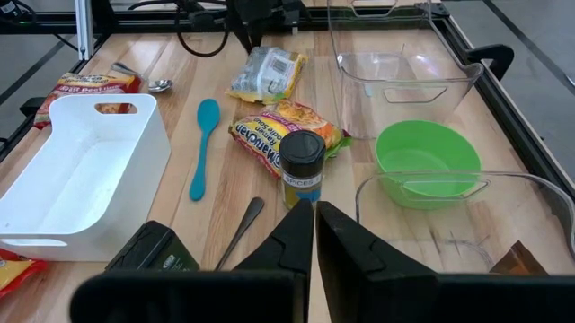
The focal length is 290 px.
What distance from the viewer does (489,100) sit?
463 millimetres

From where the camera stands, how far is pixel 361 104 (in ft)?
1.242

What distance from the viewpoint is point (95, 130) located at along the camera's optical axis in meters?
0.413

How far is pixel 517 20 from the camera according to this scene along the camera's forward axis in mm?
2583

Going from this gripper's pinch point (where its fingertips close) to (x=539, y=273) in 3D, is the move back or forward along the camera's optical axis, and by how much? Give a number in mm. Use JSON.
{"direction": "forward", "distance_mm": 69}

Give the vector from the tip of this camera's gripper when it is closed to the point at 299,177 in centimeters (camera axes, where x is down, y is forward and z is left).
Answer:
(-0.5, 16.8, -0.1)

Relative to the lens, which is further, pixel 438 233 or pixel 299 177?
pixel 438 233

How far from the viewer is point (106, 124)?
403 millimetres

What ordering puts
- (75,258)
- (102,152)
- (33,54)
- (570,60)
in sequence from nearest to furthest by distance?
(75,258) → (102,152) → (570,60) → (33,54)

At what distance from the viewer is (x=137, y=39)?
0.636 m

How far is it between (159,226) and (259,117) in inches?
7.89

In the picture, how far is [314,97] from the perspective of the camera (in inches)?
19.21

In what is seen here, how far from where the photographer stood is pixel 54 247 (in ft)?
0.906

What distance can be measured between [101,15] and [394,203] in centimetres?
70.6

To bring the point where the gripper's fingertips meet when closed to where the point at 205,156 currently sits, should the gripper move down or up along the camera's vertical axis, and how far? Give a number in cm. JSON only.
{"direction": "up", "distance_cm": 2.8}

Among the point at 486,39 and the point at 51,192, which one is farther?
the point at 486,39

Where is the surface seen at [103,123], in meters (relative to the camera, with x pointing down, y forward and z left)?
(-0.056, 0.403, 0.257)

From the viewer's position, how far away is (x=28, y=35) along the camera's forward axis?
2.221 feet

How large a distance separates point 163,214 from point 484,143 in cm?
44.7

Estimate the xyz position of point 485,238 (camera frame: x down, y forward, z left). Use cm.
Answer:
(8.4, 32.1, -22.1)

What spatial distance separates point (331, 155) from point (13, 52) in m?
3.088

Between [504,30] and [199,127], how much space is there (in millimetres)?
3049

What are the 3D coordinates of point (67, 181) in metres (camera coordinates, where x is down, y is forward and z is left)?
(0.025, 0.382, 0.292)

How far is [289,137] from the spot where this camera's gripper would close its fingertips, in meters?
0.180

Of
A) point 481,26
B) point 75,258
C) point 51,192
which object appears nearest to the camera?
point 75,258

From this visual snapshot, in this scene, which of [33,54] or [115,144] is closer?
[115,144]

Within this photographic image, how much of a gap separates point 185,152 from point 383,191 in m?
0.275
